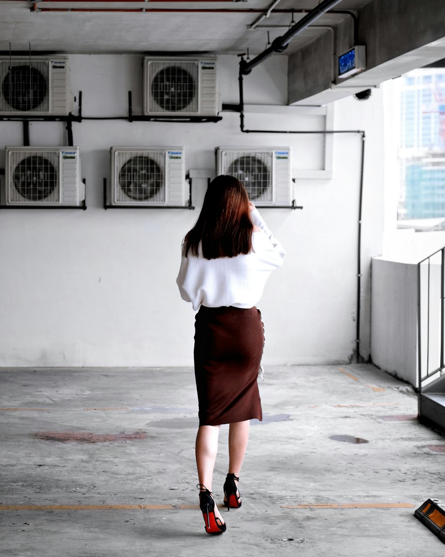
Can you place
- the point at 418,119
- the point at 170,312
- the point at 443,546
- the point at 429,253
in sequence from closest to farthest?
the point at 443,546 → the point at 170,312 → the point at 429,253 → the point at 418,119

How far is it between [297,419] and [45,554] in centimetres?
257

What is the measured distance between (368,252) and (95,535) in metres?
4.86

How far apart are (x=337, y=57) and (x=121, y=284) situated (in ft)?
9.87

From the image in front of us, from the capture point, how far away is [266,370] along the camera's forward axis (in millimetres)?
6750

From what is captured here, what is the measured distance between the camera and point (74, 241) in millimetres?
6762

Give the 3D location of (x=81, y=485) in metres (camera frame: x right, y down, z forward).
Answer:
(-0.72, 1.05, 3.44)

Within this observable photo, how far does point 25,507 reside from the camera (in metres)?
3.13

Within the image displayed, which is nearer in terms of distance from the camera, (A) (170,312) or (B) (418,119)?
(A) (170,312)

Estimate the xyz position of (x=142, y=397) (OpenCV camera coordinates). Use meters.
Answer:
(-0.66, 0.98, 5.57)

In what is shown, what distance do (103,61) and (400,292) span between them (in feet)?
11.9

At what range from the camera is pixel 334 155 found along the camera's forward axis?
22.7 feet

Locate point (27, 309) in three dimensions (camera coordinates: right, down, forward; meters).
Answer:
(-1.95, 0.31, 6.77)

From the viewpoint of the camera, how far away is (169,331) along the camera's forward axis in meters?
6.87

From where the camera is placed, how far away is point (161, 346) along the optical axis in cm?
687

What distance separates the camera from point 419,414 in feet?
15.9

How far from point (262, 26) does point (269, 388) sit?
120 inches

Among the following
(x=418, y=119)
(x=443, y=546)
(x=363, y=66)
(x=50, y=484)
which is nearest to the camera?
(x=443, y=546)

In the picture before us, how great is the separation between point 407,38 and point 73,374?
4193 millimetres

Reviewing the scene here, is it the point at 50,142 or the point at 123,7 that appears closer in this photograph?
the point at 123,7

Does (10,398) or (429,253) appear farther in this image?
(429,253)

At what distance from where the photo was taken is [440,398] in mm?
4641

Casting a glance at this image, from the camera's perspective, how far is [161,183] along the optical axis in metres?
6.49
